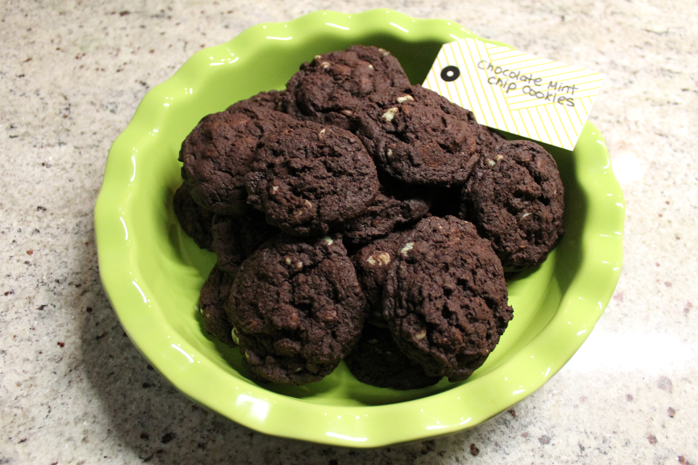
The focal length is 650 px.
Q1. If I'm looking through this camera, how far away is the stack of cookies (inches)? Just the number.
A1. 12.3

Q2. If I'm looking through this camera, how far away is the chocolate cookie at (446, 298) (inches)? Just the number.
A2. 11.2

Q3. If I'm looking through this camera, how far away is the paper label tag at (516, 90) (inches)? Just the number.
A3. 14.4

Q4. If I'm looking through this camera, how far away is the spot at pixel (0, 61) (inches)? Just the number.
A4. 17.6

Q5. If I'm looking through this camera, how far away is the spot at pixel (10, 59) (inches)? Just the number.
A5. 17.7

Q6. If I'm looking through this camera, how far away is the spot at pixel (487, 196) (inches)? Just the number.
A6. 12.6

